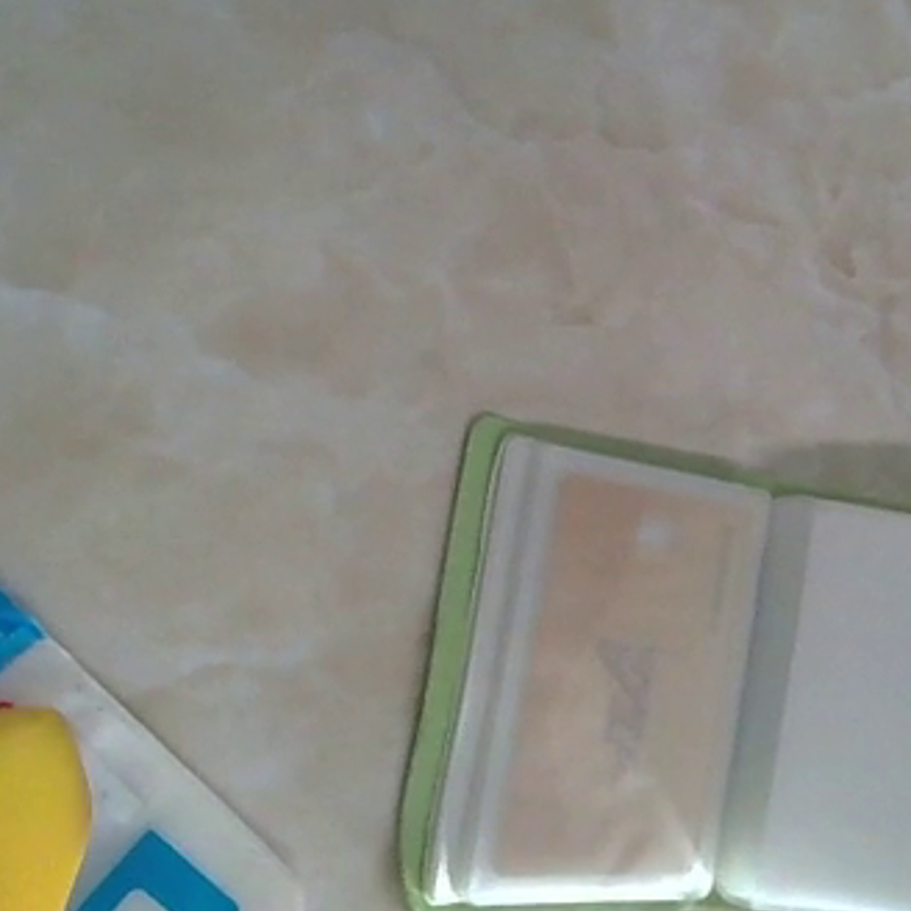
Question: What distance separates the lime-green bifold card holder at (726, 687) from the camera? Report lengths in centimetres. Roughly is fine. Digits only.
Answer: 26

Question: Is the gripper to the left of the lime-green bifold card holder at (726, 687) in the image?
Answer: Yes.

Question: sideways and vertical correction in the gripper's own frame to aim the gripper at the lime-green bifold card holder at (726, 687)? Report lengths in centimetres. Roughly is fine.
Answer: right 2 and down 11

